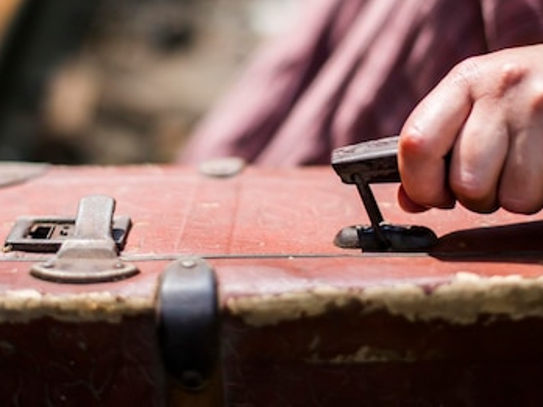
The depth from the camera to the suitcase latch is 68.7 centimeters.
